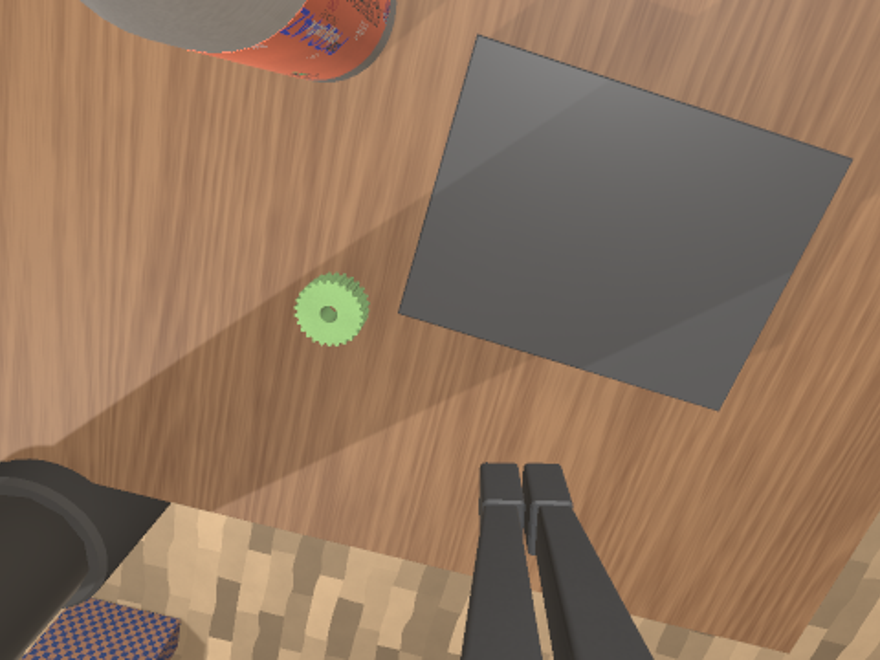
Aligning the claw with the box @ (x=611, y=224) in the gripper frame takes 45 mm to the right and 42 mm up.
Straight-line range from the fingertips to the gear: 160 mm.
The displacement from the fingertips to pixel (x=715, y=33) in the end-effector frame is 88 mm to the right, 113 mm up and 143 mm forward.
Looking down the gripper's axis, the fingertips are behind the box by 113 mm.
